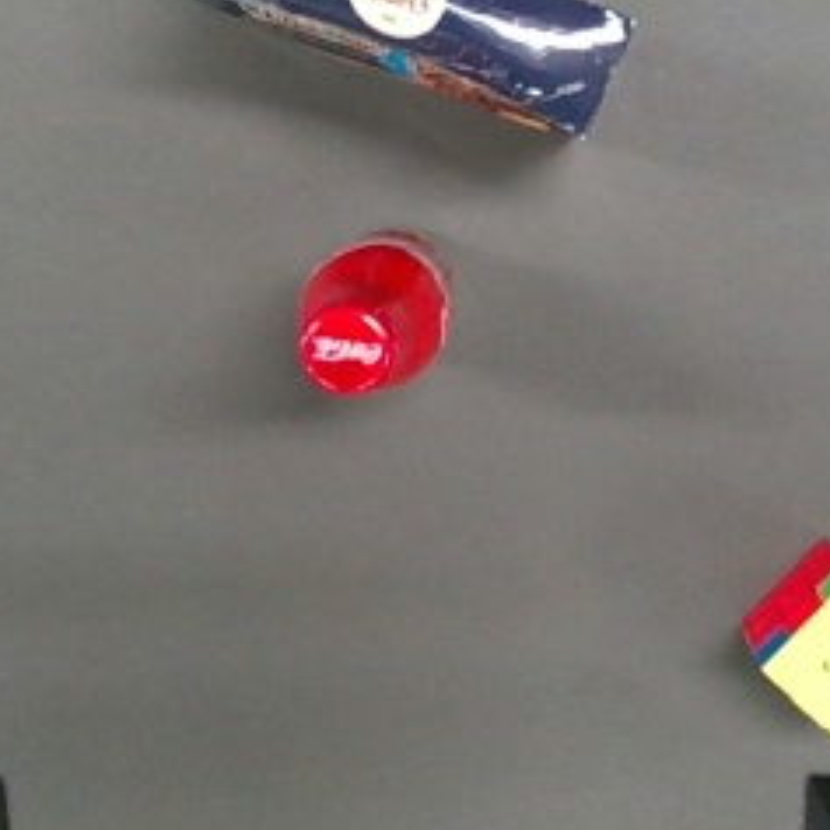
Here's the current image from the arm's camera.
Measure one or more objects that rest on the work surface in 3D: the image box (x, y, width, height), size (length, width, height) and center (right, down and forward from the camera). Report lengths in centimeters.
- red bottle: [298, 231, 150, 165], [4.4, 4.3, 18.5], [-1.1, -4.4, 49.1] cm

